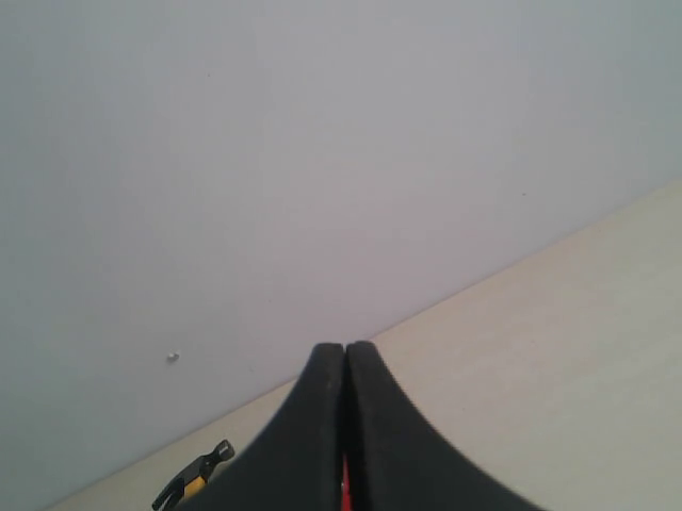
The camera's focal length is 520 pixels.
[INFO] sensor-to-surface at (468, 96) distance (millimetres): 612
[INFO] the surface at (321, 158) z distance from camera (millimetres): 647
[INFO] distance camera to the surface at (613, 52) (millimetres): 589
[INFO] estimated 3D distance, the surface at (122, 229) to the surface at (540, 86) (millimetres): 549
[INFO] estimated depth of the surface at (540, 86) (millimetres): 606
